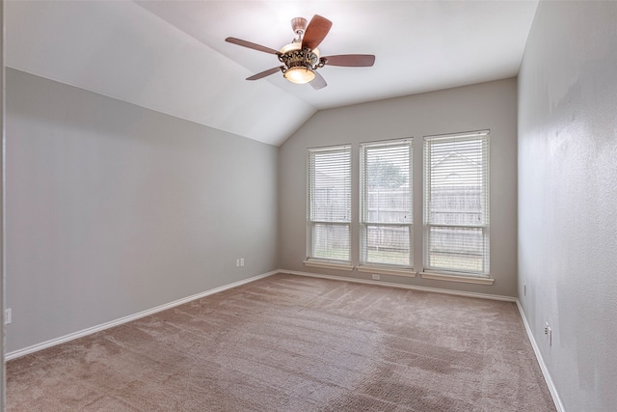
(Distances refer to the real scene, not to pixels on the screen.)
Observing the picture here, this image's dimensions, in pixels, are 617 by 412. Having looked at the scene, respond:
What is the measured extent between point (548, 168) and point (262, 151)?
14.2 ft

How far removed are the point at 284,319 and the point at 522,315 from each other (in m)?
2.72

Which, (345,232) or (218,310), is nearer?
(218,310)

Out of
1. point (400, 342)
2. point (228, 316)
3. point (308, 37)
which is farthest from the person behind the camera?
point (228, 316)

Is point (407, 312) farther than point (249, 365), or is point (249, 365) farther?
point (407, 312)

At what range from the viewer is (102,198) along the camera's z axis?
3361 millimetres

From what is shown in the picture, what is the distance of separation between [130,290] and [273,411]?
7.91 ft

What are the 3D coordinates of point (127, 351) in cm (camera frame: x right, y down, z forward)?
(-160, 129, 284)

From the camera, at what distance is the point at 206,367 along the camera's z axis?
2.58 meters

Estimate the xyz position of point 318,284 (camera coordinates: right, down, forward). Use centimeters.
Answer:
(16, 127, 524)

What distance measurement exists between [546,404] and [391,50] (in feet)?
11.2

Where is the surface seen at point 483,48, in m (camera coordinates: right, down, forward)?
(1.92, -1.73, 3.54)

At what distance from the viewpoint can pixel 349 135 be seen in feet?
18.0

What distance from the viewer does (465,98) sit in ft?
15.1

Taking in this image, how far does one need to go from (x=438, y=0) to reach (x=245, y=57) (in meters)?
2.09

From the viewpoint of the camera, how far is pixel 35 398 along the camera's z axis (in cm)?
217

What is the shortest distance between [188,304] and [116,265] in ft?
3.51

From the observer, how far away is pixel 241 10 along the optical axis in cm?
281

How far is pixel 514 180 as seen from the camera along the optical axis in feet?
14.1

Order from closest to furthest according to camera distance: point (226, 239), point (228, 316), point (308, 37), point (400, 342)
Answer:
point (308, 37)
point (400, 342)
point (228, 316)
point (226, 239)

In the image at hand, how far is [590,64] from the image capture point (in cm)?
153

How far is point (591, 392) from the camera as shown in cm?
150

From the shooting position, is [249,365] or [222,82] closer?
[249,365]
